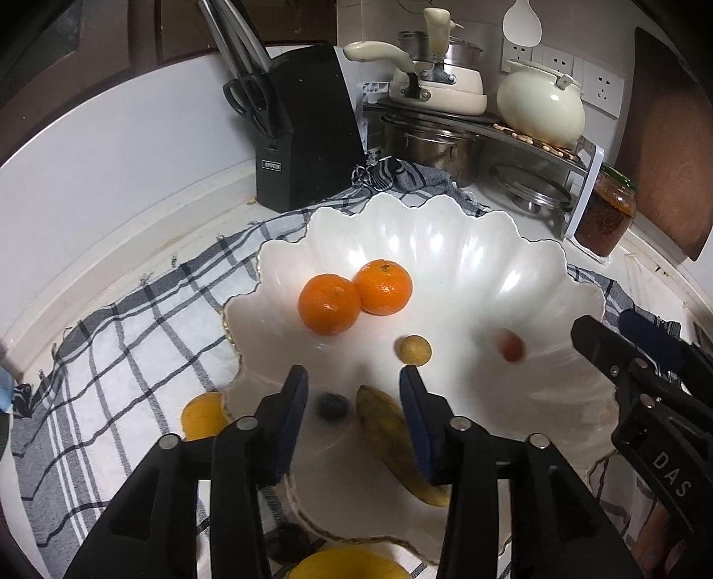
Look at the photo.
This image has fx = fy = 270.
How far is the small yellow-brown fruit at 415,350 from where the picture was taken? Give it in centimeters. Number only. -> 18.5
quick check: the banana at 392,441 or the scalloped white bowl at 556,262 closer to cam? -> banana
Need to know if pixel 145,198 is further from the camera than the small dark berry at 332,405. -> Yes.
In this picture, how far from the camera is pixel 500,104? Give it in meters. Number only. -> 0.308
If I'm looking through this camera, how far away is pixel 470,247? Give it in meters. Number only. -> 0.250
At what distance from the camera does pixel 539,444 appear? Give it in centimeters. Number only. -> 6.2
